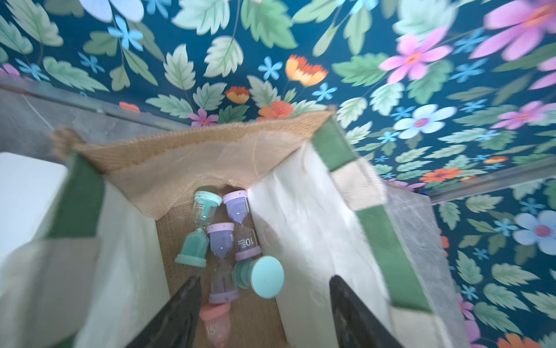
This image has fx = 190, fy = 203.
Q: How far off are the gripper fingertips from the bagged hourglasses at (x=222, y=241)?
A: About 21.4 cm
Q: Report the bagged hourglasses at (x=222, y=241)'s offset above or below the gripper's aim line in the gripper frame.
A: 12.8 cm down
